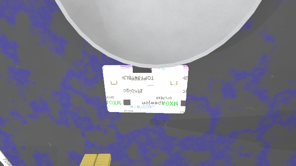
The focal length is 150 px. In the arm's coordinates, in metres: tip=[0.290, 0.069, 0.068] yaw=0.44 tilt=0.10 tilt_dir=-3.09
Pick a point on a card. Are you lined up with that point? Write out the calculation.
Card: at (146, 89)
Going straight down, the gripper lands at: (115, 121)
Offset right in the picture ≈ 0.035 m
Offset up in the picture ≈ 0.042 m
Picture right, in the arm's axes = (cos(yaw), sin(yaw)) = (cos(0.44), sin(0.44)) = (0.905, 0.426)
Picture up, in the arm's axes = (-sin(yaw), cos(yaw)) = (-0.426, 0.905)
Move = offset right × picture right + offset up × picture up = 0.035 × (0.905, 0.426) + 0.042 × (-0.426, 0.905) = (0.014, 0.053) m
Target = tip + move = (0.290, 0.069) + (0.014, 0.053) = (0.304, 0.122) m
Distance to move = √(0.014² + 0.053²) = 0.055 m
Lined up (within 0.02 m)? 0.055 ≥ 0.02, so no
